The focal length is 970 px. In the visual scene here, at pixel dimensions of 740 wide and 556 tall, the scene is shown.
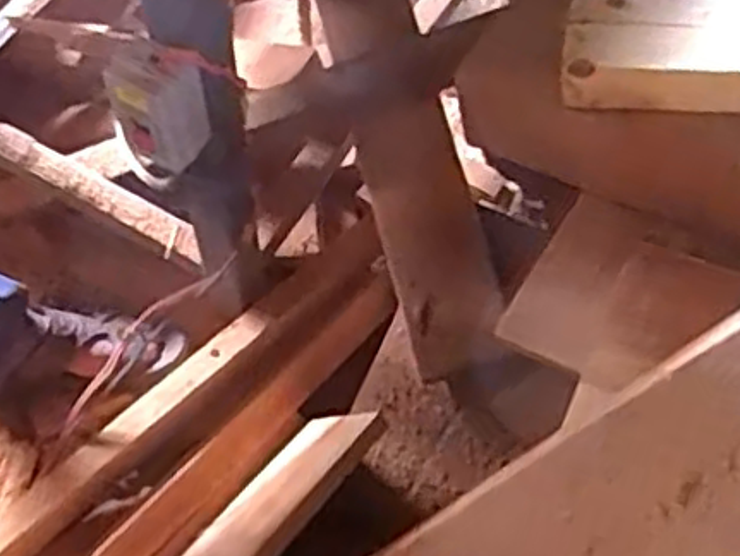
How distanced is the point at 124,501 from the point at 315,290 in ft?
1.058

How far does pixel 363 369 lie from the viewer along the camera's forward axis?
111.1 cm

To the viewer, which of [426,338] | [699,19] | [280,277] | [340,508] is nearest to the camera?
[699,19]

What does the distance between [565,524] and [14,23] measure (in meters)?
0.916

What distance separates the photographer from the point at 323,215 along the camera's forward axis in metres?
1.213

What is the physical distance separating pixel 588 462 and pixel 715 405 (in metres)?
0.086

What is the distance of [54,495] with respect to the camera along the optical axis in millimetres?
984

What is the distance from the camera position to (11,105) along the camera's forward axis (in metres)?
1.257

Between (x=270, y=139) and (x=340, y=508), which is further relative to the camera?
(x=270, y=139)

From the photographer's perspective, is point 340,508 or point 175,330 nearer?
point 340,508

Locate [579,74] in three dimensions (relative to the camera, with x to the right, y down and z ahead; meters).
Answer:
(0.144, -0.140, 0.655)

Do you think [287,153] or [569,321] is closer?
[569,321]

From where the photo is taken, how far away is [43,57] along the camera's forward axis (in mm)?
1212

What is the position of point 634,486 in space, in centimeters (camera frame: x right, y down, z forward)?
(15.9, 12.5, 58.3)

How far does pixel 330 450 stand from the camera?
0.967 m

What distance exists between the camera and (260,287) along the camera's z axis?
115.7 centimetres

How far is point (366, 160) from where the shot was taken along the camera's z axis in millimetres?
1105

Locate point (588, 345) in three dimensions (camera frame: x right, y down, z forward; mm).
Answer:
(154, 48, 681)

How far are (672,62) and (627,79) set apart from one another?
0.031 metres

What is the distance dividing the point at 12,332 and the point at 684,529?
2.521 feet

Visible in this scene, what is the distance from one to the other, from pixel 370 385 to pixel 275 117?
0.314m

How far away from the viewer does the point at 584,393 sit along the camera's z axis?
67.0 centimetres

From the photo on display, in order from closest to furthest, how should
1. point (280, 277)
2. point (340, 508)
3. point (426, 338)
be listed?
point (340, 508), point (426, 338), point (280, 277)
